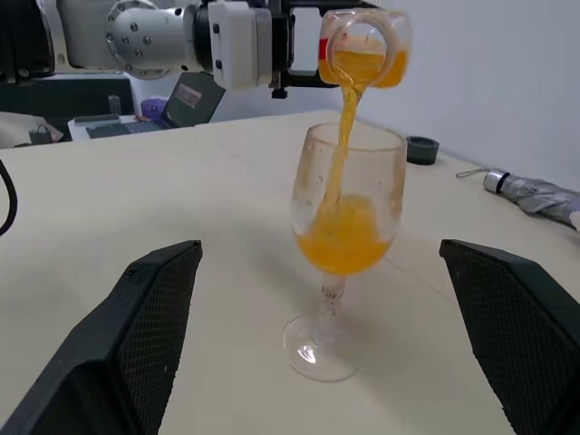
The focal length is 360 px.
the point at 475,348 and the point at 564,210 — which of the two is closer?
the point at 475,348

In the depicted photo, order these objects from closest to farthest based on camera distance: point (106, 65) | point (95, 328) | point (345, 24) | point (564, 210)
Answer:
point (95, 328)
point (345, 24)
point (106, 65)
point (564, 210)

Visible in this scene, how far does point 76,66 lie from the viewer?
27.9 cm

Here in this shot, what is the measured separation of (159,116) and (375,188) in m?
1.20

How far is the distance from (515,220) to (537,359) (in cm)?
51.7

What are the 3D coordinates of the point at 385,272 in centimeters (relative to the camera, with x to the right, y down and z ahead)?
(10.4, 5.6, 37.9)

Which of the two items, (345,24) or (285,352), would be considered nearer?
(345,24)

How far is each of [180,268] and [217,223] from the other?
0.36 metres

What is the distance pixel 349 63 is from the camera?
217 mm

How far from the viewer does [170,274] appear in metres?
0.08

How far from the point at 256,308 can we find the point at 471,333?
25.1cm

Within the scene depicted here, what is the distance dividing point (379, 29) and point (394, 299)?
0.24 meters

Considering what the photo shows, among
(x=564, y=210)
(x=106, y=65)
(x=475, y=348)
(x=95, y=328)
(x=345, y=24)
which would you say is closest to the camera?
(x=95, y=328)

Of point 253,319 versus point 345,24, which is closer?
point 345,24

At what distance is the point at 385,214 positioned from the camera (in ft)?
0.72

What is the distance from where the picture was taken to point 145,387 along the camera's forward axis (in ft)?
0.21

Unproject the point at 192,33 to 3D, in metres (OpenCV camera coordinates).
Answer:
(-0.070, -0.138, 0.260)

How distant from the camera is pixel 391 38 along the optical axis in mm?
209

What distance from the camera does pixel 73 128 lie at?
0.98 meters

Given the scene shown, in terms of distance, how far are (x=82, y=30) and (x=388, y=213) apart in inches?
10.21

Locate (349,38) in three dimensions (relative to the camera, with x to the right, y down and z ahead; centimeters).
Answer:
(3.7, -10.8, 21.2)

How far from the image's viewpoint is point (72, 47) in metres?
0.27

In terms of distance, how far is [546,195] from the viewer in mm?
504
